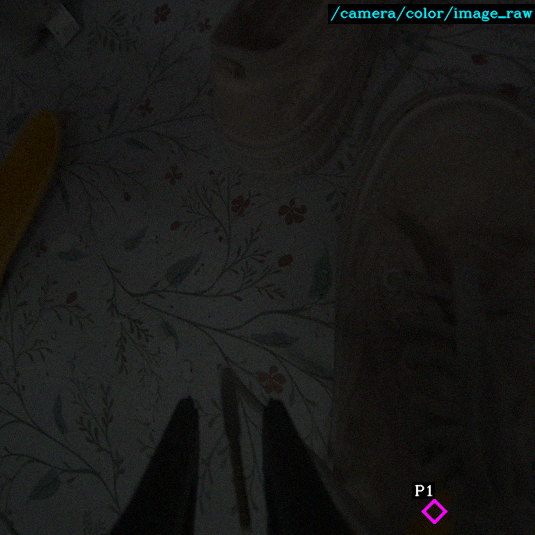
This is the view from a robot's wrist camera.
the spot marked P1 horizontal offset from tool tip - Right 0.06m
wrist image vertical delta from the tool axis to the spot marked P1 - Down 0.03m
